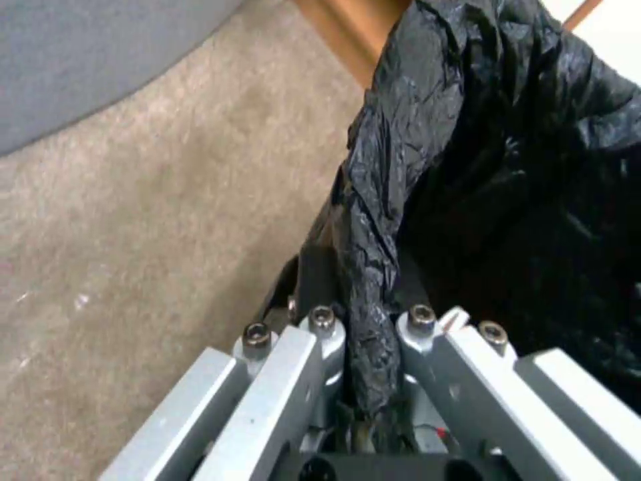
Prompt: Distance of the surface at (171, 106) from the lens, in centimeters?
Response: Approx. 42.0cm.

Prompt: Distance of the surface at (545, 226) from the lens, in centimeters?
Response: Approx. 19.5cm.

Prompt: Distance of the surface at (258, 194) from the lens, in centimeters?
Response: Approx. 44.7cm.

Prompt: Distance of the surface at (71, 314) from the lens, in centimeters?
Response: Approx. 29.4cm.

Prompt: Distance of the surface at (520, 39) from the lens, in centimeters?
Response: Approx. 15.2cm.

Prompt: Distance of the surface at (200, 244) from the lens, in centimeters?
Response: Approx. 38.1cm.

